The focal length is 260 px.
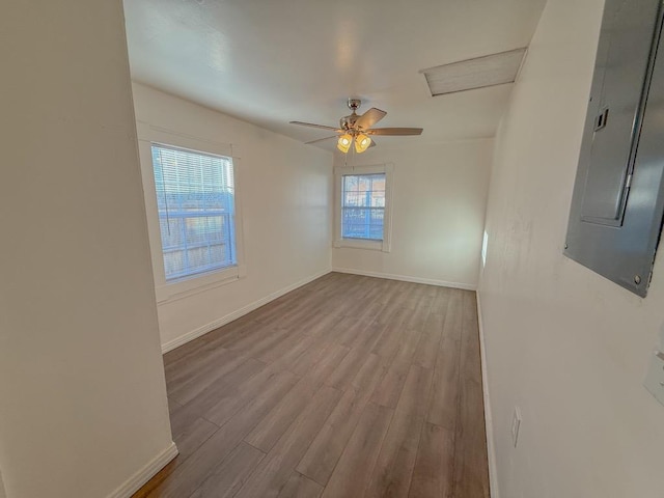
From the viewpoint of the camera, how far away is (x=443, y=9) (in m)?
1.31

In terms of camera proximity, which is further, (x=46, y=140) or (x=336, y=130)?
(x=336, y=130)

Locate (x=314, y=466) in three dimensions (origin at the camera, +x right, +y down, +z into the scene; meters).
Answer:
(-0.09, 1.18, 1.40)

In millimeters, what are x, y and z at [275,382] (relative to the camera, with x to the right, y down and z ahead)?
(-451, 1064, 2057)

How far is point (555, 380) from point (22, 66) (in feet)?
6.29

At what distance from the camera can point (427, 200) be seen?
437 centimetres

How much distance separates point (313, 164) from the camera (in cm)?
447

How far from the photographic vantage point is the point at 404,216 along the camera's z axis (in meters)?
4.60

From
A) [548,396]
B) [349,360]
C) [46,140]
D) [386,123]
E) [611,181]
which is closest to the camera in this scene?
[611,181]

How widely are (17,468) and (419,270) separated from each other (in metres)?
4.60

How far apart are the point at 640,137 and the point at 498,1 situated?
4.42 ft

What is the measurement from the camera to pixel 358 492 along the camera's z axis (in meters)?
1.28

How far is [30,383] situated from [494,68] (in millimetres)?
3040

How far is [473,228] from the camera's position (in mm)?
4117

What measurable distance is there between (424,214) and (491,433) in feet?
11.2

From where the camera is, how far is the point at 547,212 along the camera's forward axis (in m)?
0.93

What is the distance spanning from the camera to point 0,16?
805 mm

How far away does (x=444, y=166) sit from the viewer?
13.7 ft

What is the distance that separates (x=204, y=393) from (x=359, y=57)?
2634 millimetres

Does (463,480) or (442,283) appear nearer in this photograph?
(463,480)

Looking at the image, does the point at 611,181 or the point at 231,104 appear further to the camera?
the point at 231,104

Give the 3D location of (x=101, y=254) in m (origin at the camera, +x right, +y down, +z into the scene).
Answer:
(-0.97, 0.02, 1.08)

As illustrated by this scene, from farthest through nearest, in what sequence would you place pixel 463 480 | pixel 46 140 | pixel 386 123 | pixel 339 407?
pixel 386 123, pixel 339 407, pixel 463 480, pixel 46 140
